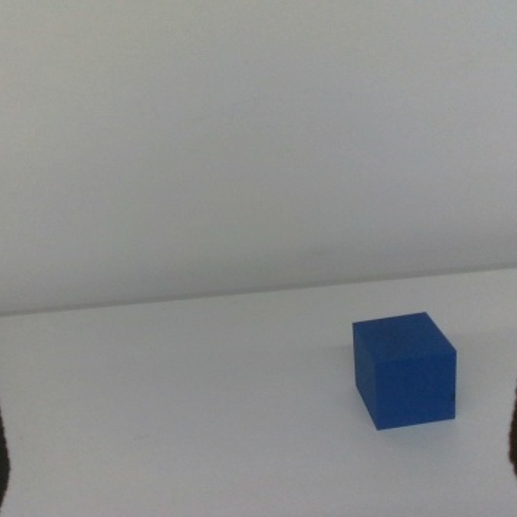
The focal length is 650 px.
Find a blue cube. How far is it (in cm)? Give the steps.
Pixel: (405, 352)
Edge pixels: (398, 316), (414, 424)
Size in the image = √((414 − 398)² + (424 − 316)²) = 109 px
True size ≈ 6.9 cm
Depth = focal length × true size ÷ size in the image = 650 × 6.9 ÷ 109 = 41.1 cm
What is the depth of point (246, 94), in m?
0.56
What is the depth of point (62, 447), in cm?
42.2
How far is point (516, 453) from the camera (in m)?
0.12
